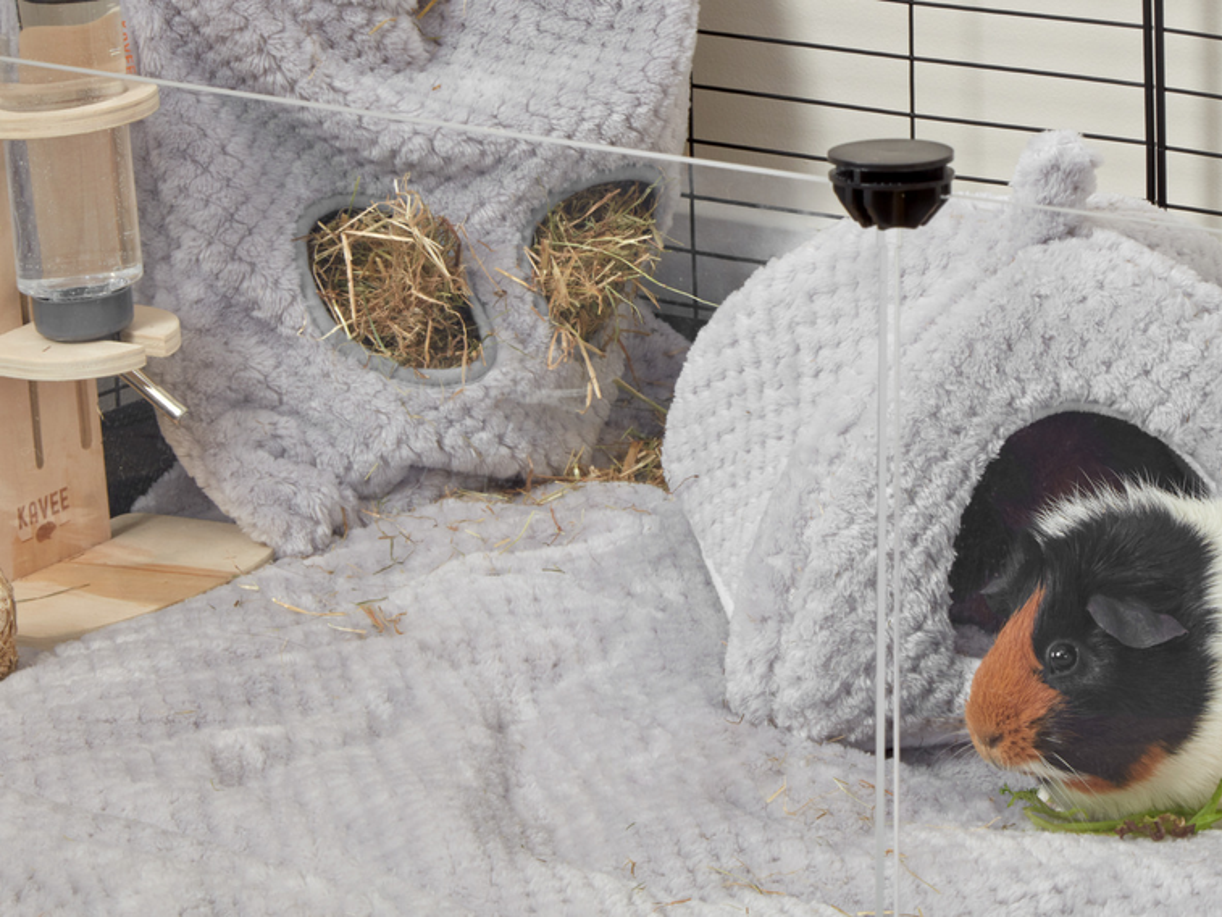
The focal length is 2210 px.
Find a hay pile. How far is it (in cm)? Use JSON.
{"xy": [594, 268], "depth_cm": 96.6}
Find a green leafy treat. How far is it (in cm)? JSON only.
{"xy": [1190, 820], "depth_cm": 84.7}
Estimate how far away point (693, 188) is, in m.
0.906
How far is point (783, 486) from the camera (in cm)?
98.2
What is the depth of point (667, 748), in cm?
91.6
